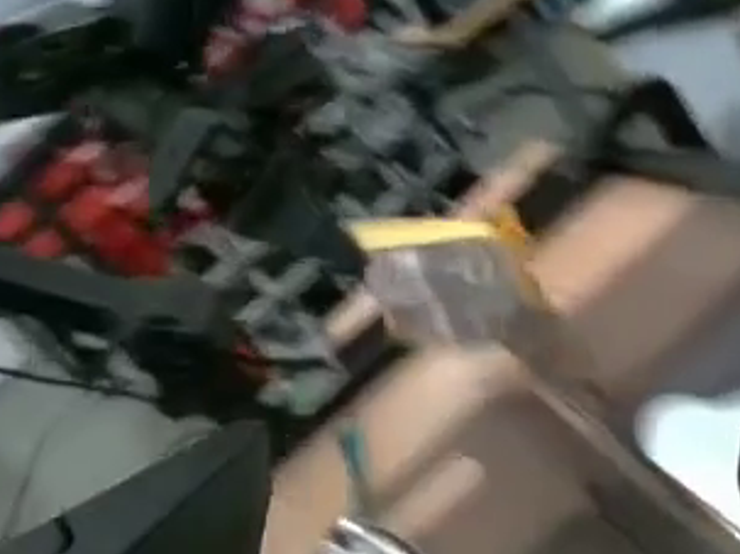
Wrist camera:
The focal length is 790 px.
[request] What's the depth to the surface at <448, 438>?
Options: 56.5 centimeters | 37.7 centimeters | 127.2 centimeters | 84.8 centimeters
[reply] 37.7 centimeters
[request] Tell me which of the surface at <106, 499> and the surface at <8, 172> sits nearer to the lens.
Options: the surface at <8, 172> | the surface at <106, 499>
[reply] the surface at <106, 499>
[request] The surface at <643, 45> and the surface at <663, 255>: which of them is farther from the lens?
Options: the surface at <663, 255> | the surface at <643, 45>
[reply] the surface at <643, 45>
[request] If you stretched a string from the surface at <130, 442> straight to the surface at <106, 499>, how long would it be?
Options: 383.4 centimeters | 83.9 centimeters | 179.3 centimeters
[reply] 383.4 centimeters
